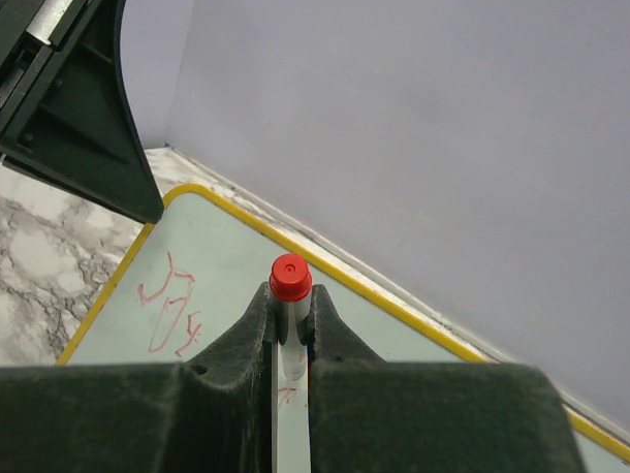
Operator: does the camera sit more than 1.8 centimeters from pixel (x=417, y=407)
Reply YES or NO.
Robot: YES
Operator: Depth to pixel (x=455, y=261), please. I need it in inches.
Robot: 24 inches, roughly.
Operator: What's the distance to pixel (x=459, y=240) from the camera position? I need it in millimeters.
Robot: Estimated at 607 millimeters.
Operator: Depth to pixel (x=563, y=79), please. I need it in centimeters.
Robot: The camera is 50 centimeters from pixel (x=563, y=79).
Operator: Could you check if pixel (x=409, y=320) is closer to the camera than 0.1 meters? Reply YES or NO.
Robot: NO
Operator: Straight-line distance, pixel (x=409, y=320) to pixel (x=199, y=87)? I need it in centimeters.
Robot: That's roughly 69 centimeters.
